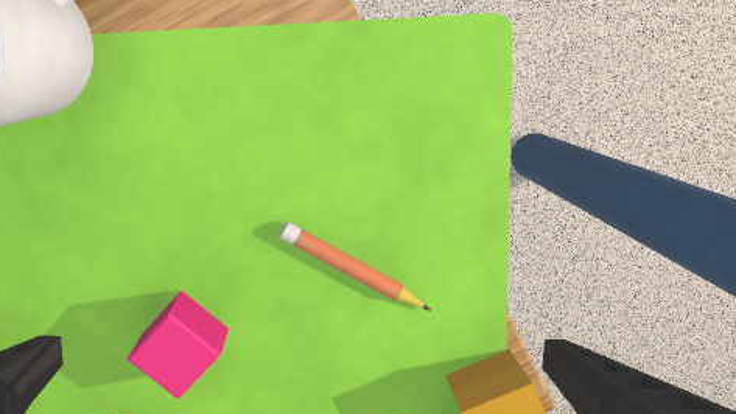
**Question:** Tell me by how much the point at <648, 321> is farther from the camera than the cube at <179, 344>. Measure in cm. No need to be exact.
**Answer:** about 106cm

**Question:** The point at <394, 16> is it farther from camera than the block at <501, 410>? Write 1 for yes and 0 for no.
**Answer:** 1

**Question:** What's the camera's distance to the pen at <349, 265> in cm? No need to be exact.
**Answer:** about 35cm

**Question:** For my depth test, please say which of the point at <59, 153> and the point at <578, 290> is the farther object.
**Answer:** the point at <578, 290>

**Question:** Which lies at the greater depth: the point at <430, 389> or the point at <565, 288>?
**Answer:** the point at <565, 288>

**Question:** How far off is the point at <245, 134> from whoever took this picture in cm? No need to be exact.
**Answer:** about 34cm

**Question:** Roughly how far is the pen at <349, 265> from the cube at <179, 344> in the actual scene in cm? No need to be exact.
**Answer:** about 10cm

